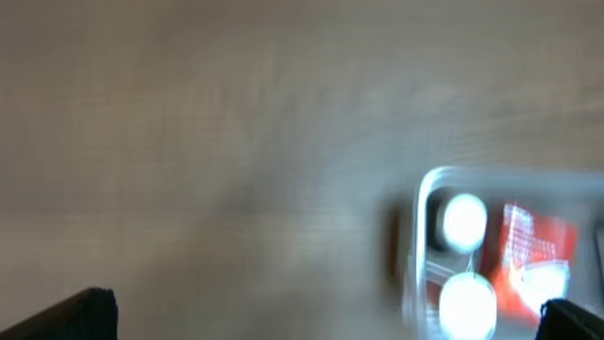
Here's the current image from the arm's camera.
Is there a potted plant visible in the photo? No.
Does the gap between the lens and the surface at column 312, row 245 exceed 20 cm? Yes
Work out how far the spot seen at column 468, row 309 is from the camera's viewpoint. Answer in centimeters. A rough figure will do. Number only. 26
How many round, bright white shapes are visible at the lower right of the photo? Two.
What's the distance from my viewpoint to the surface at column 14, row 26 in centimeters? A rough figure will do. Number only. 43
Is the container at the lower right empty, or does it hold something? The container holds several items.
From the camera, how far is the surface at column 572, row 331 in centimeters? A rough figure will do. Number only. 8
